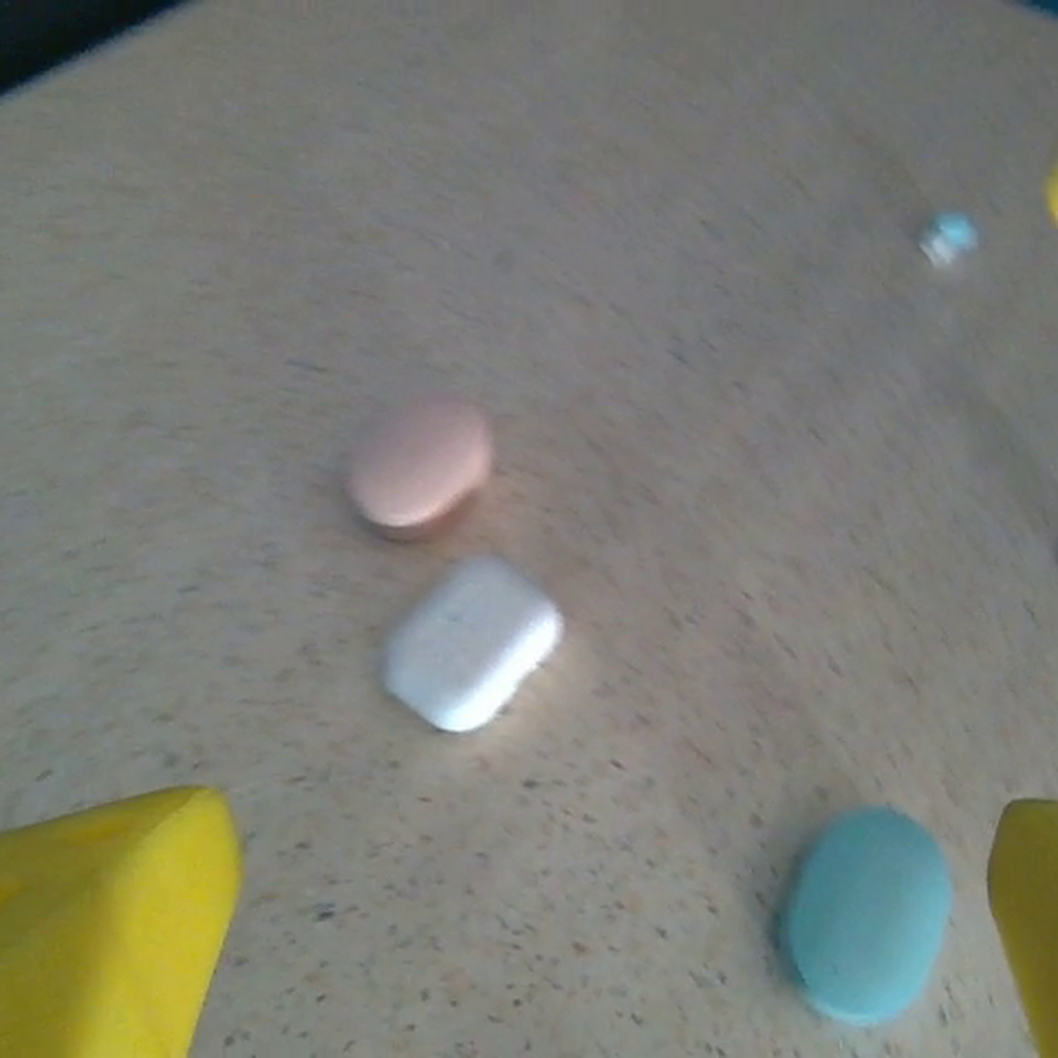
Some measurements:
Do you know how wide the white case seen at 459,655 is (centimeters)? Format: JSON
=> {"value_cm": 5.7}
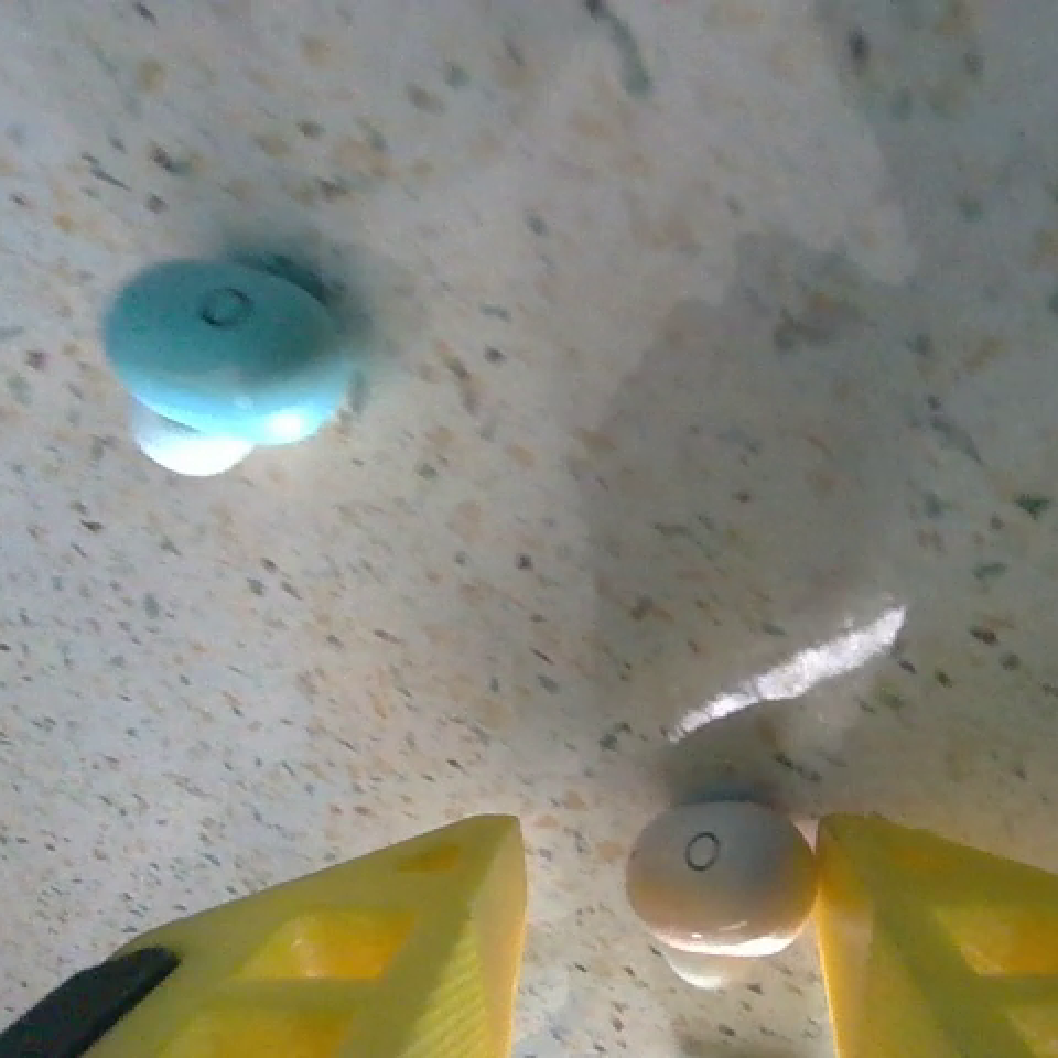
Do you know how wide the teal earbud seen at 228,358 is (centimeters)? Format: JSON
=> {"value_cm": 1.9}
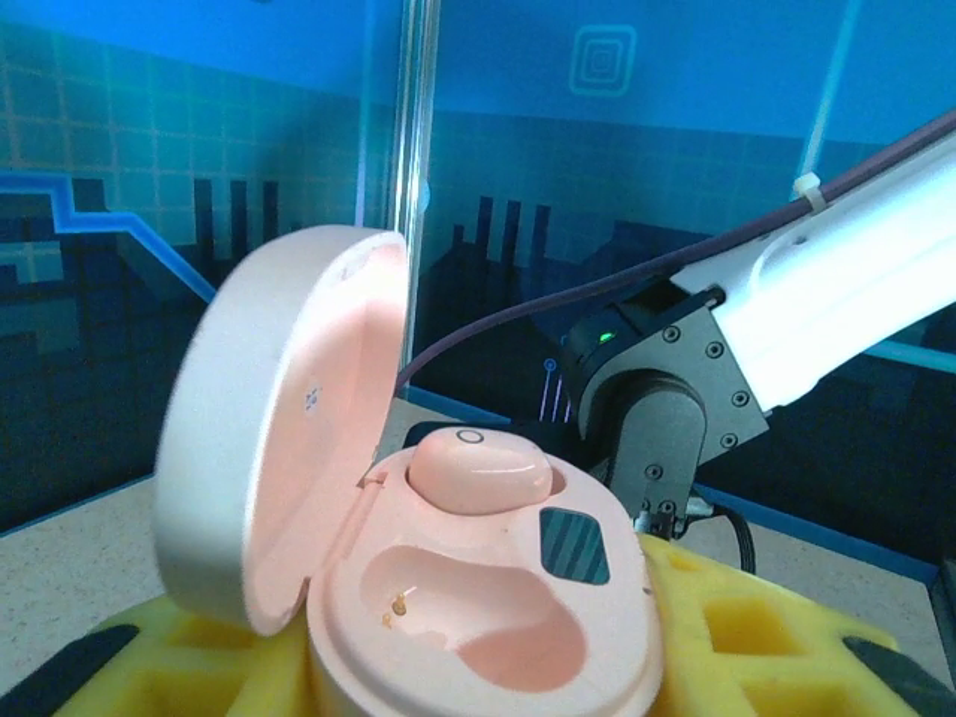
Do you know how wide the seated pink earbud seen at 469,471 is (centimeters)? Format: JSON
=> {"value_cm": 2.1}
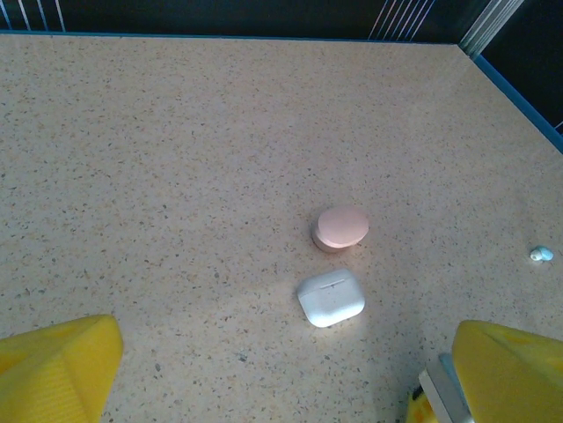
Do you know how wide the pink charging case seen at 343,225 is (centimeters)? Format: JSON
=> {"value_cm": 4.3}
